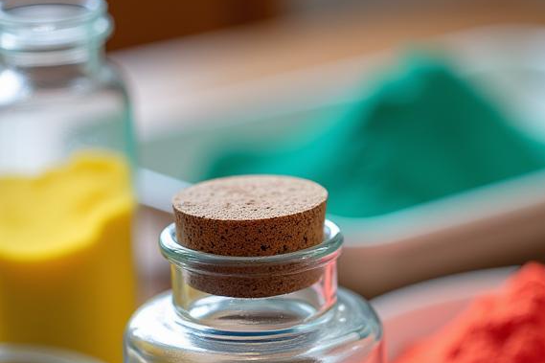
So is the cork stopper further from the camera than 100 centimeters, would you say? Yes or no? No.
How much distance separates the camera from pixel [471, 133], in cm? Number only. 69.7
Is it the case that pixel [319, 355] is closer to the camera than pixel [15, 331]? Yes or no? Yes.
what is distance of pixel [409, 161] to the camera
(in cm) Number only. 67.2
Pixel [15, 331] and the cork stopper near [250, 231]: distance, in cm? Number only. 12.5
